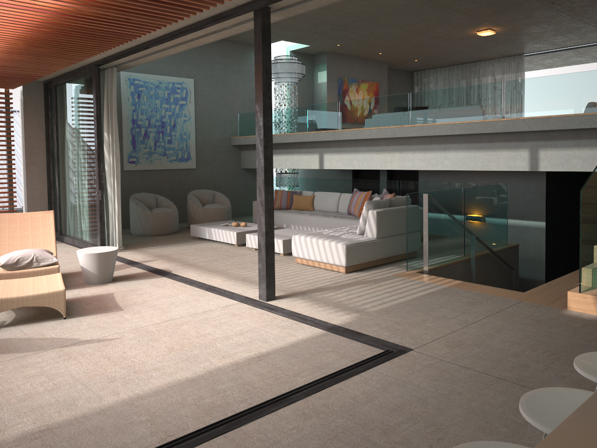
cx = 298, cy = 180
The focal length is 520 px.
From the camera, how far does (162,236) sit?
9.70 m

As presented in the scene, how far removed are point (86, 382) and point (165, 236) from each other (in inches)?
251

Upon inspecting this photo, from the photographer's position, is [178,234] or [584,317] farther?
[178,234]

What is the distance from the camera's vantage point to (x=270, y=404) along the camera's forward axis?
120 inches

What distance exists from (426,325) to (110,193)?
5.93m

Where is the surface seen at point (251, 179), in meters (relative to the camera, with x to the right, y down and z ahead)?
(-1.19, -0.02, 13.04)

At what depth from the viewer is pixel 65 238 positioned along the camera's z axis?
9.14 metres

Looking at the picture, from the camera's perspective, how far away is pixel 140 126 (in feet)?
36.0

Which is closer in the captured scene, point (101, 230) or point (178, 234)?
point (101, 230)

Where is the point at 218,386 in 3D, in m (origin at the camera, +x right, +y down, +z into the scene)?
(-0.51, 1.33, 3.33)

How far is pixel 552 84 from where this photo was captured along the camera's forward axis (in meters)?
7.17

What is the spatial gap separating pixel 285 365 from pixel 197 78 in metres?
9.33

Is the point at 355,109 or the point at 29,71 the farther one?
the point at 355,109

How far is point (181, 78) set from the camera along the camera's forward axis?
11599 millimetres

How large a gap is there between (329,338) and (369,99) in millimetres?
6172

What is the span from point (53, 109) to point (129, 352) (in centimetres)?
675

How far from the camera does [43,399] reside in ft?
10.4

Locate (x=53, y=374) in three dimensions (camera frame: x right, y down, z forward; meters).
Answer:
(-1.68, 1.34, 3.55)

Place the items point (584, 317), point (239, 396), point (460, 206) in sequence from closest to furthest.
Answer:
point (239, 396) → point (584, 317) → point (460, 206)

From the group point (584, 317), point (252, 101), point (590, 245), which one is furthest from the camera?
point (252, 101)

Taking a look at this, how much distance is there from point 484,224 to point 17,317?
6.23 metres

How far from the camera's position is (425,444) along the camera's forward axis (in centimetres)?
259

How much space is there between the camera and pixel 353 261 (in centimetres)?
639
